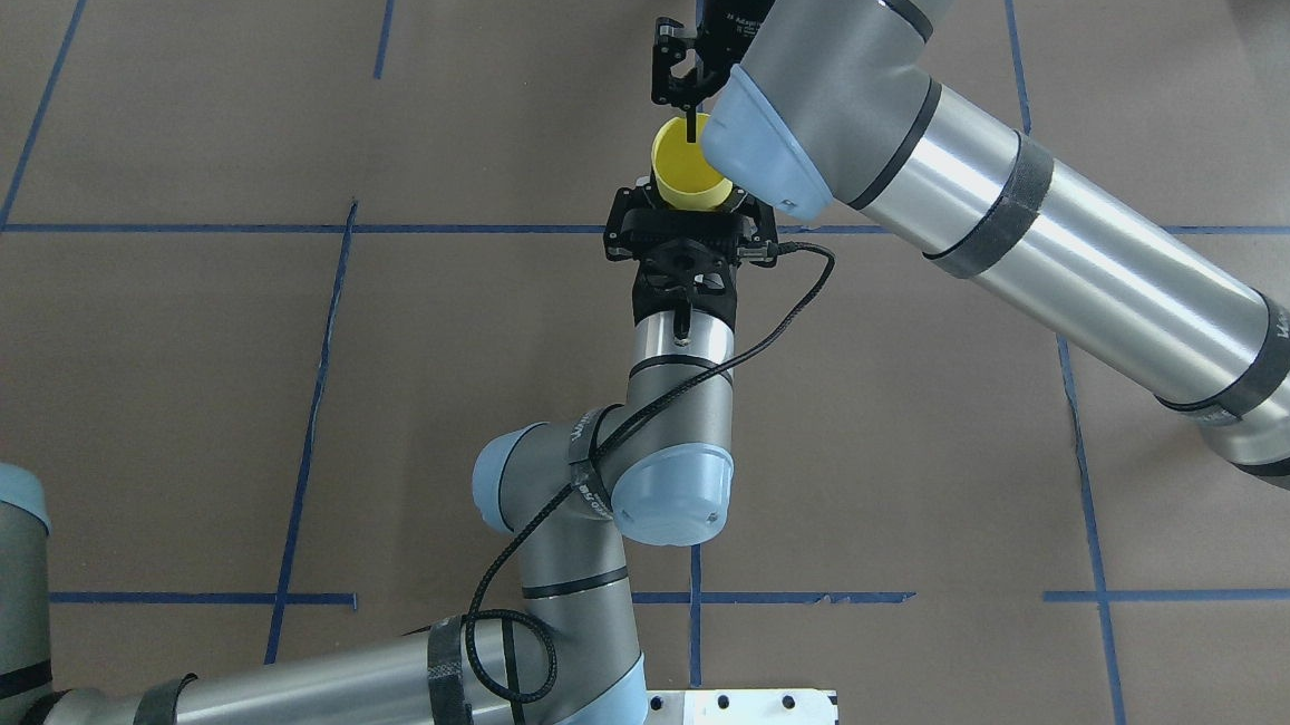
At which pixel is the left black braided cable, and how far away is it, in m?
(487, 564), 0.764 m
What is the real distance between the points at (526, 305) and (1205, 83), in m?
0.88
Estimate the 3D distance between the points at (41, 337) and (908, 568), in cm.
95.3
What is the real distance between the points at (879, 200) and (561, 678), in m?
0.37
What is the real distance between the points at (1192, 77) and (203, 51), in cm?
124.1
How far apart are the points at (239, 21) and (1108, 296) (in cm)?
107.4
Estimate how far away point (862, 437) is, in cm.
81.6
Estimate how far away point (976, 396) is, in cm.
83.0
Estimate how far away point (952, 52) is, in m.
0.99
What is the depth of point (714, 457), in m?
0.50
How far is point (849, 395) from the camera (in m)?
0.83
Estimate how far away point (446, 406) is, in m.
0.82
